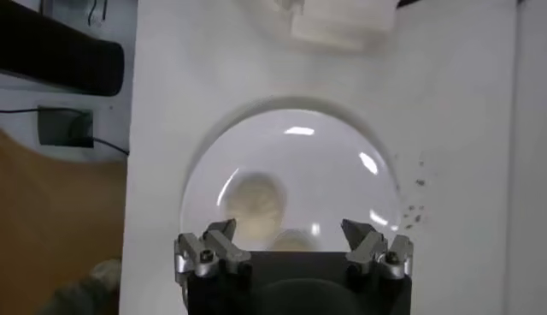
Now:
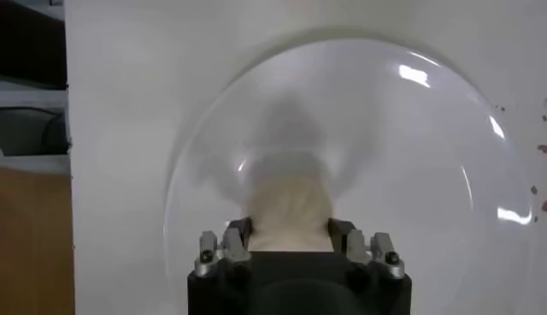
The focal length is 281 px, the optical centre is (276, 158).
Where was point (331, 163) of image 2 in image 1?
[286, 180]
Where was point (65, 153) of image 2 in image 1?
[89, 147]
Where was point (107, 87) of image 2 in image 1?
[154, 121]
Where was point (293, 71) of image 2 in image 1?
[268, 124]
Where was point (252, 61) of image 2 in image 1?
[245, 113]
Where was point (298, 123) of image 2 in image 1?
[268, 155]
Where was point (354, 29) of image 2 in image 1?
[309, 100]
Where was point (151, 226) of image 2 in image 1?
[172, 208]
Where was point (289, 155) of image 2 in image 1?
[261, 173]
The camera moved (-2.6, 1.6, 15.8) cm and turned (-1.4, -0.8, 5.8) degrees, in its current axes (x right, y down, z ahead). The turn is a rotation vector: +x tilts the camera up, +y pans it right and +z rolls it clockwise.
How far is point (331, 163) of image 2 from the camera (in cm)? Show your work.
In image 1: (286, 180)
Lens distortion: small
Without the rotation = (286, 180) rotated by (1.4, 0.8, -5.8) degrees = (292, 172)
Disparity in x = 292 − 331 = -39 px
Pixels from centre = 292 − 276 = 16 px
Depth = (focal length × move right − pixels from centre × move ahead) / disparity = (281 × (-2.6) − 16 × 15.8) / (-39) = (-730.6 − 252.8) / (-39) = -983.4 / (-39) = 25.2 cm
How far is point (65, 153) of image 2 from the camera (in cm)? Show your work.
In image 1: (89, 147)
Lens distortion: small
Without the rotation = (89, 147) rotated by (1.4, 0.8, -5.8) degrees = (94, 159)
Disparity in x = 94 − 65 = 29 px
Pixels from centre = 94 − 276 = -182 px
Depth = (focal length × move right − pixels from centre × move ahead) / disparity = (281 × (-2.6) − (-182) × 15.8) / 29 = (-730.6 − (-2875.6)) / 29 = 2145 / 29 = 74.0 cm
